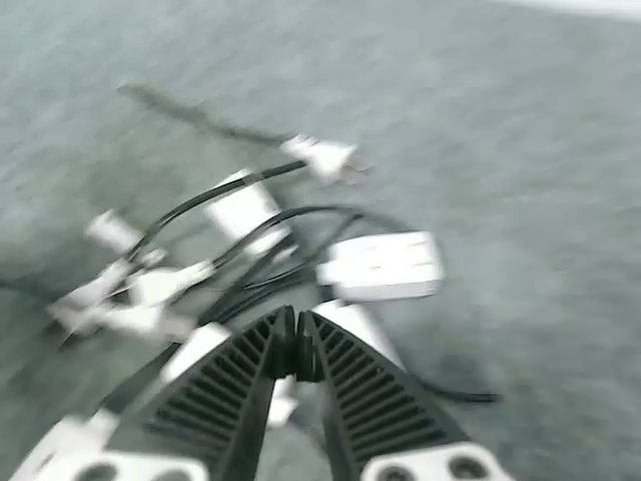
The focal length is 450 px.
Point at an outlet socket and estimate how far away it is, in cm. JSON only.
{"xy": [383, 265], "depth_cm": 22.7}
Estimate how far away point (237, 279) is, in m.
0.244
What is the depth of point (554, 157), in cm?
28.4
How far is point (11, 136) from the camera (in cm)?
29.3
